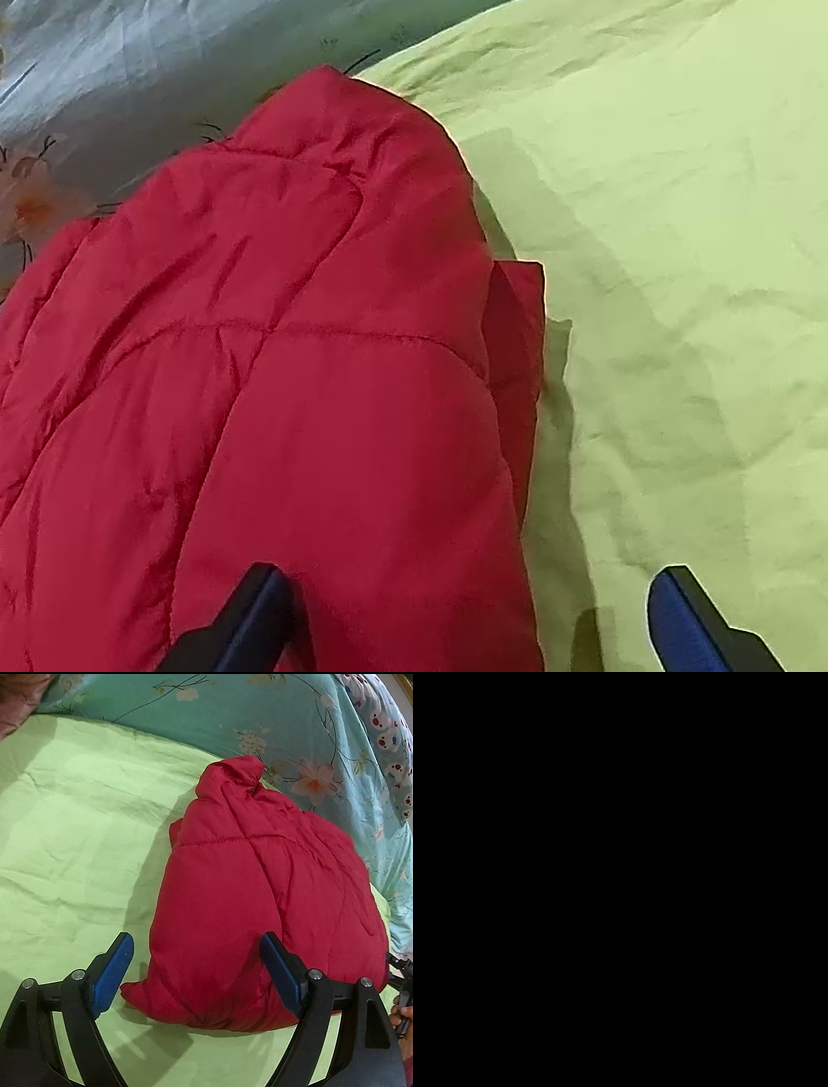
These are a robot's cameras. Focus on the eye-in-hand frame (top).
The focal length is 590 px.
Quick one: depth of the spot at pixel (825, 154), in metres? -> 0.171 metres
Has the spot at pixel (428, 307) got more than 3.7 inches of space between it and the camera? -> yes
